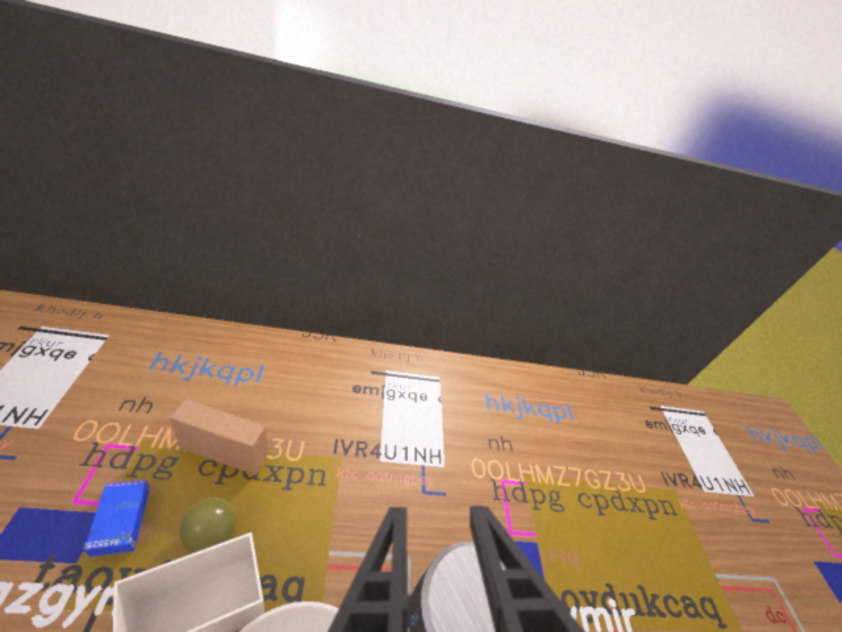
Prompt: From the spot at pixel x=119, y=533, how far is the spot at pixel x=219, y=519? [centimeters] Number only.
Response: 8.0

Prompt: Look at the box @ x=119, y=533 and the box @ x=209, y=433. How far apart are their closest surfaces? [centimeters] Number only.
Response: 4.0

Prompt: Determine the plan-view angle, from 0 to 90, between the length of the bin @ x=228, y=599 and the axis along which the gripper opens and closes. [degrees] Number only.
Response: 24

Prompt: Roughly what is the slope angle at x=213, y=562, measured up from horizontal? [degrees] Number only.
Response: 90

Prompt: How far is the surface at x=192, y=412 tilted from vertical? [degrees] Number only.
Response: 90

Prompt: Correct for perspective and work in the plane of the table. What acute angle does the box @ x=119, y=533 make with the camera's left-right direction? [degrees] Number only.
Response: 78

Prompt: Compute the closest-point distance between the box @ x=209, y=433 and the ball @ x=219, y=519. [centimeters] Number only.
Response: 3.7

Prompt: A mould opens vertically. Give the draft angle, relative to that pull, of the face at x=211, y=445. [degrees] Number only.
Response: 0

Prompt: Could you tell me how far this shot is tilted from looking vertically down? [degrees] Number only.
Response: 48

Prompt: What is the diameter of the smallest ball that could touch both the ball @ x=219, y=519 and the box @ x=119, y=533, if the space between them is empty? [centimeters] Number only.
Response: 3.5

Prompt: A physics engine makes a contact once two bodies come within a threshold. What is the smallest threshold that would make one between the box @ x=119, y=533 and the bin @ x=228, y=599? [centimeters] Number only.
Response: 3.7

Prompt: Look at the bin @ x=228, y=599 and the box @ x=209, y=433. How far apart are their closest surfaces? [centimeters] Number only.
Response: 7.0

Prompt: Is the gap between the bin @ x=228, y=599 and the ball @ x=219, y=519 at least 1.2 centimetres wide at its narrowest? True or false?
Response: false

